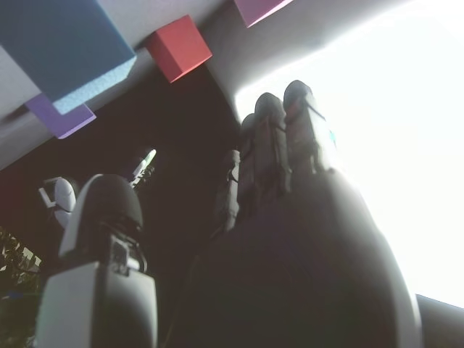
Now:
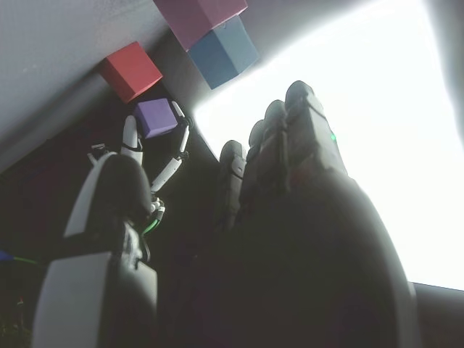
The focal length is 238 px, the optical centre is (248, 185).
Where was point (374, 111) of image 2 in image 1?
[448, 112]
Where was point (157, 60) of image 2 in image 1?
[204, 38]
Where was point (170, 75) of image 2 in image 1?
[215, 56]
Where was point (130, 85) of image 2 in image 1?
[177, 63]
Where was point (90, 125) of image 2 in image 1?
[131, 102]
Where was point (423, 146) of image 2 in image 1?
out of view
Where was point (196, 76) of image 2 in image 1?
[246, 57]
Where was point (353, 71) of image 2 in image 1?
[430, 63]
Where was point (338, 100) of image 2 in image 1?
[406, 96]
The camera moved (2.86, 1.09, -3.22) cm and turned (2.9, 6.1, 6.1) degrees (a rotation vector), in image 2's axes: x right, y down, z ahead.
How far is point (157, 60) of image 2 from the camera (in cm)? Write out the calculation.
In image 1: (204, 38)
Lens distortion: small
Corrected for the turn = (204, 38) rotated by (-2.9, -6.1, -6.1) degrees = (164, 57)
Parallax in x = 164 − 157 = 7 px, too small to triangulate
Estimated depth ≈ 61.8 cm
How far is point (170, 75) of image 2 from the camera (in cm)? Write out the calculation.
In image 1: (215, 56)
Lens distortion: small
Corrected for the turn = (215, 56) rotated by (-2.9, -6.1, -6.1) degrees = (177, 74)
Parallax in x = 177 − 170 = 7 px, too small to triangulate
Estimated depth ≈ 63.0 cm
